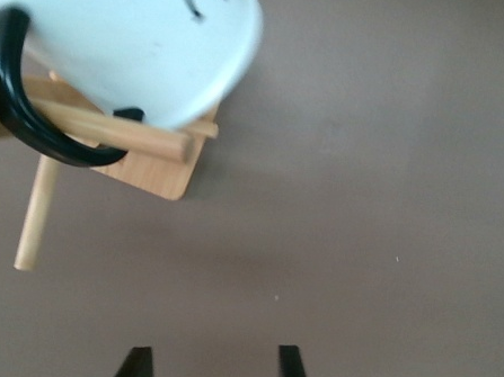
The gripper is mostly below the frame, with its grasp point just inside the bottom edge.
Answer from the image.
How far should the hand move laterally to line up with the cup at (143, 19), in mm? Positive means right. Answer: -23
